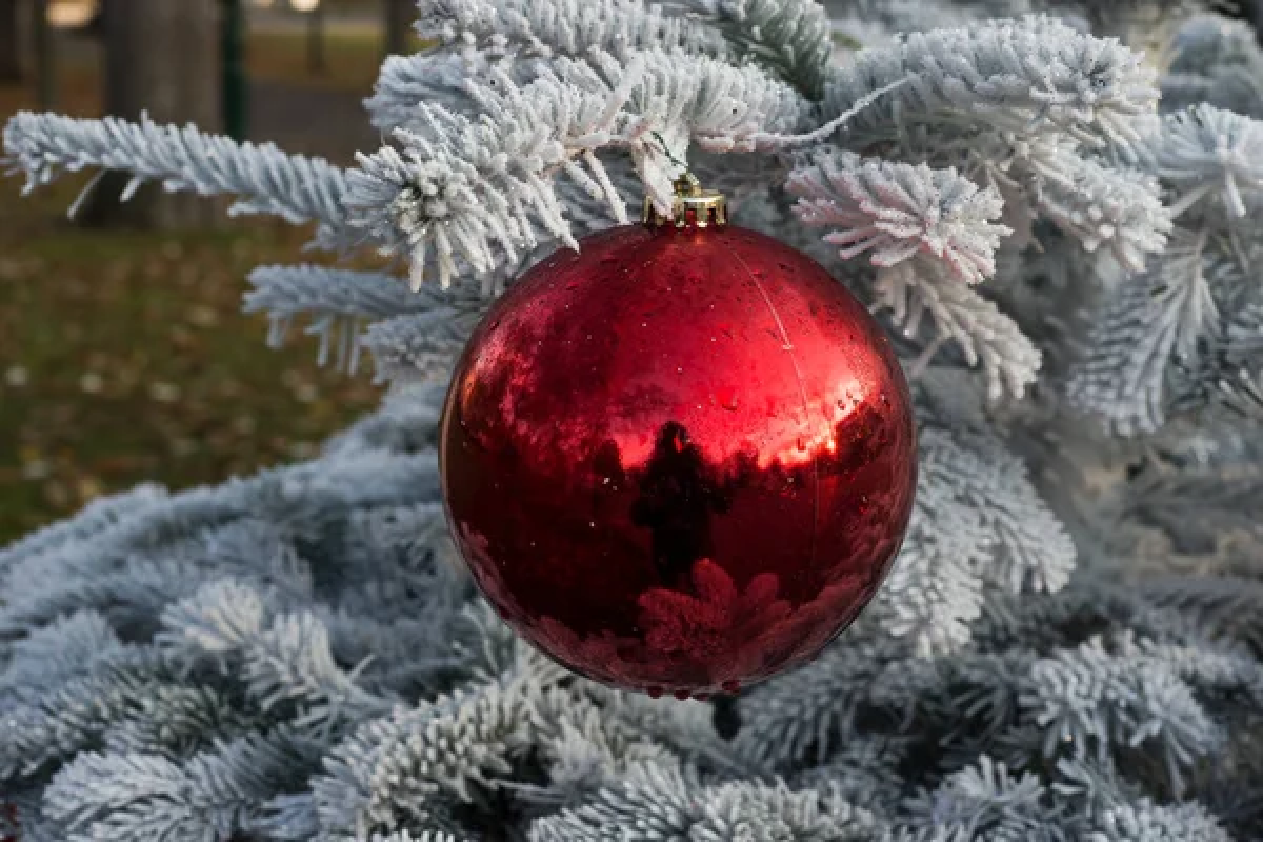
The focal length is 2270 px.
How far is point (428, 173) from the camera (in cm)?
65.6
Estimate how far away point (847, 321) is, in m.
0.732
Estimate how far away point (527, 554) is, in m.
0.725
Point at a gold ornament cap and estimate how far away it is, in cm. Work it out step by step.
Location: (689, 207)
Edges: (645, 211), (727, 203)
Size in the image = √((727 − 645)² + (211 − 203)²) = 82 px
Real size ≈ 2.7 cm
Depth = focal length × real size / size in the image = 2270 × 2.7 / 82 = 74.7 cm
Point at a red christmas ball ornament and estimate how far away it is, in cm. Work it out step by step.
Location: (676, 453)
Edges: (676, 693), (680, 188)
Size in the image = √((680 − 676)² + (693 − 188)²) = 505 px
Real size ≈ 15.9 cm
Depth = focal length × real size / size in the image = 2270 × 15.9 / 505 = 71.5 cm
